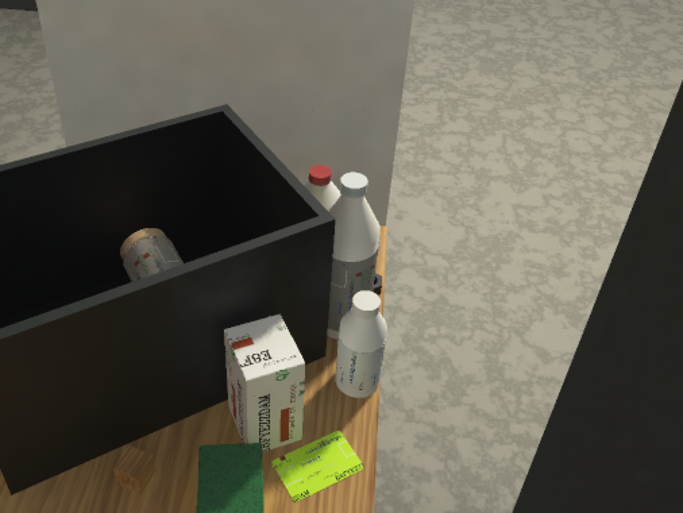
Q1. If I drew a straight line from the card at (317, 466) to the bottle at (351, 249), how long would it be?
A1. ~23.8 cm

Q2. Tell me how far into the scene the spot at pixel (296, 373) sits, measured from the camera.
A2. ~75.7 cm

Q3. What depth does the camera see the box at (265, 382) at?
A3. ~74.6 cm

Q4. From the camera, how far is the bottle at (351, 249)?
A4. ~84.8 cm

Q5. Could you check if the card at (317, 466) is closer to the camera than 150 cm? Reply YES or NO.
A5. YES

